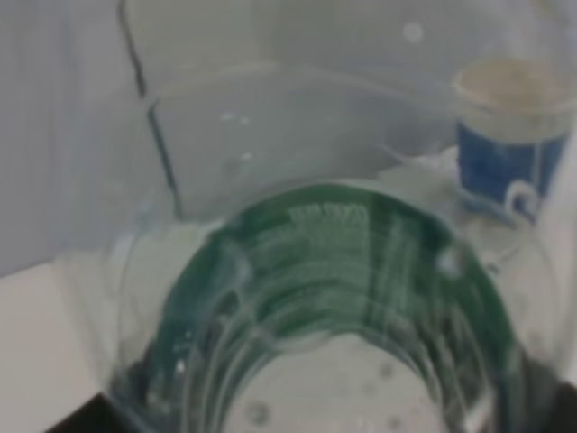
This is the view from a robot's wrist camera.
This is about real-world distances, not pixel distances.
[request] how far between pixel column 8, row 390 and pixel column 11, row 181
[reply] ~4.6in
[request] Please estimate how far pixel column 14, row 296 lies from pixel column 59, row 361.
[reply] ~2.6in
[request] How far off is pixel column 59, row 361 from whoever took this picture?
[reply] ~11.1in
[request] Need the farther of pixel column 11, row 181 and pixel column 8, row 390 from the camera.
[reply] pixel column 11, row 181
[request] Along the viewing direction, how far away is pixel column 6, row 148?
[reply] ~12.0in
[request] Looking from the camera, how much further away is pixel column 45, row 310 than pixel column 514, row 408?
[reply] ~8.7in
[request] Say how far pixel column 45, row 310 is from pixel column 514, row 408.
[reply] ~11.2in
